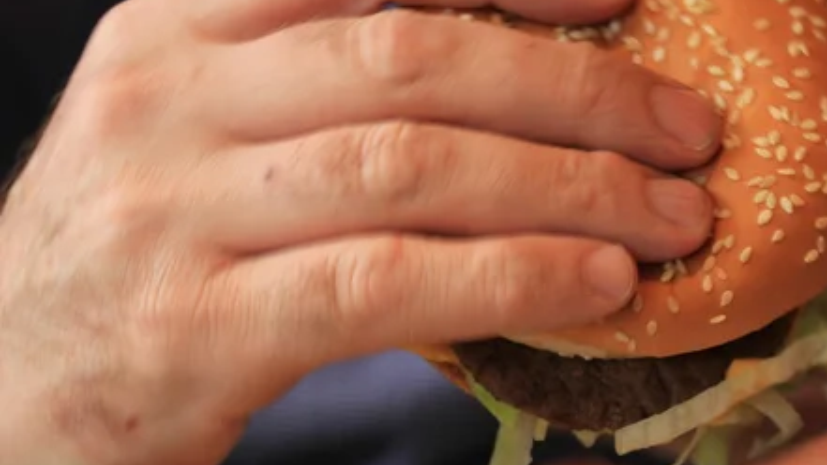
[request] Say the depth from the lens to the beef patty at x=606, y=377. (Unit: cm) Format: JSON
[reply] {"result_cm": 34.8}
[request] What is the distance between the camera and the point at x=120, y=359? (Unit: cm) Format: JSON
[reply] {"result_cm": 32.3}
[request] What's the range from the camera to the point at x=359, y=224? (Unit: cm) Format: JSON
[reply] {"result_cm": 31.3}
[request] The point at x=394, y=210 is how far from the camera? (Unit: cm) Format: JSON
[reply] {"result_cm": 31.2}
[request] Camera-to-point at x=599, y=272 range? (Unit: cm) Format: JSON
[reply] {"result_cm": 31.7}
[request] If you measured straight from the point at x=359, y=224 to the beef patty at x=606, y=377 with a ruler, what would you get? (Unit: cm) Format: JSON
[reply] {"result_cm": 6.1}
